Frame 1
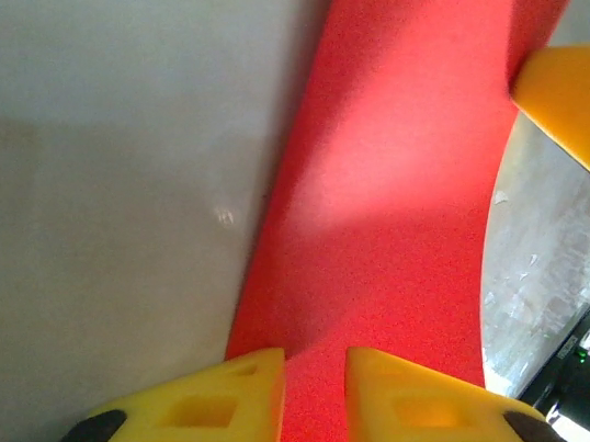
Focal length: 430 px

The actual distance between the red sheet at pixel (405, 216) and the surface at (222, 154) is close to 6 centimetres.
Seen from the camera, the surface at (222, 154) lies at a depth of 7 centimetres.
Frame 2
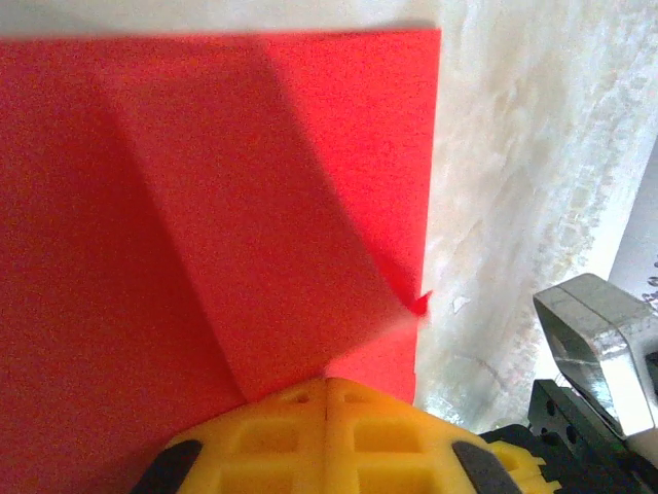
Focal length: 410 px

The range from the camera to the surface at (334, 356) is 9 centimetres.
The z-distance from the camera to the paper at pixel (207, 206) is 6 centimetres.
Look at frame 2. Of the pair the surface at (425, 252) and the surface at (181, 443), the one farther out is the surface at (425, 252).
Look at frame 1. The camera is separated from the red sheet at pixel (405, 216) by 11 centimetres.
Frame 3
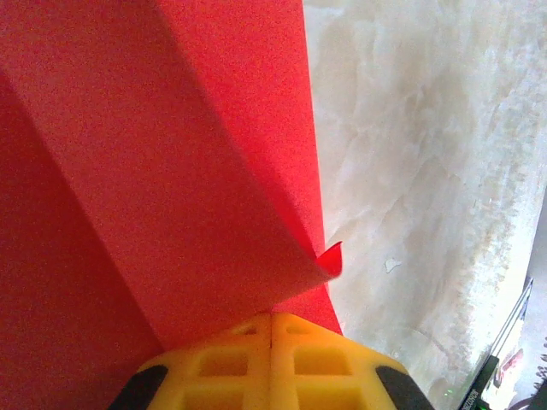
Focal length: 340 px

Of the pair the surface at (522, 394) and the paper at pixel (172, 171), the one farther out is the surface at (522, 394).
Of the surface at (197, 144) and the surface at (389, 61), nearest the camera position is the surface at (197, 144).
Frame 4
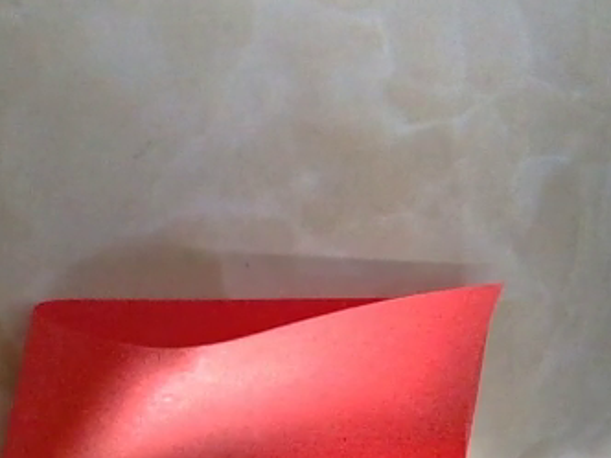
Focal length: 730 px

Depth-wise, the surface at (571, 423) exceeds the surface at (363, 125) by 6 centimetres.
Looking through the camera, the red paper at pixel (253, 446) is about 10 centimetres away.
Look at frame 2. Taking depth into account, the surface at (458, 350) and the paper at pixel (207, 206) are 13 centimetres apart.
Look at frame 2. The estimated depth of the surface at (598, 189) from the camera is 27 centimetres.
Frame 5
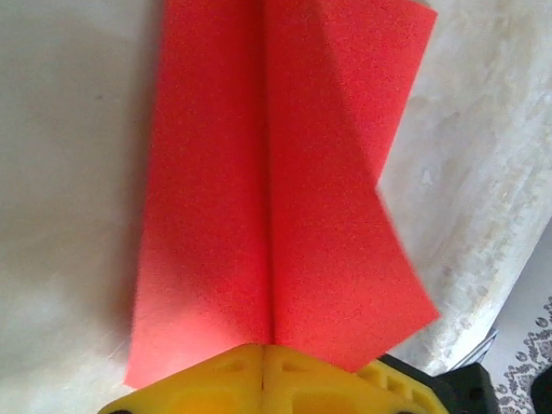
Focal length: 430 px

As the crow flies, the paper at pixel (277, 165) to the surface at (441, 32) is 9 centimetres.
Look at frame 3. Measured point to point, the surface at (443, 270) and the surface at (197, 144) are 19 centimetres apart.
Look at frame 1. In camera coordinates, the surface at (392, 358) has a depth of 8 centimetres.
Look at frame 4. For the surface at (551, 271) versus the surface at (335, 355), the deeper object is the surface at (551, 271).
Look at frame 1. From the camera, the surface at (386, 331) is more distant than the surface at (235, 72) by 6 centimetres.
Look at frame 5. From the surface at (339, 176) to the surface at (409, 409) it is 5 centimetres.
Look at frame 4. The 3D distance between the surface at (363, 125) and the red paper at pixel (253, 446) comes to 5 centimetres.
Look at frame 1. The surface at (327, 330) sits 10 centimetres from the camera.
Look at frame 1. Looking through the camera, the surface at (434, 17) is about 9 centimetres away.
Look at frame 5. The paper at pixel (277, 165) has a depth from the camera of 10 centimetres.
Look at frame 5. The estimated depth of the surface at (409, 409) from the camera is 7 centimetres.
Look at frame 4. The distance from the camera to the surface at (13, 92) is 7 centimetres.
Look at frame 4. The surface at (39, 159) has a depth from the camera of 8 centimetres.
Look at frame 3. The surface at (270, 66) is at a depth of 7 centimetres.
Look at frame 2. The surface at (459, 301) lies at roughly 14 centimetres from the camera.
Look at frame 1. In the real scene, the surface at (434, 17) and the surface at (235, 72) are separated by 5 centimetres, point to point.
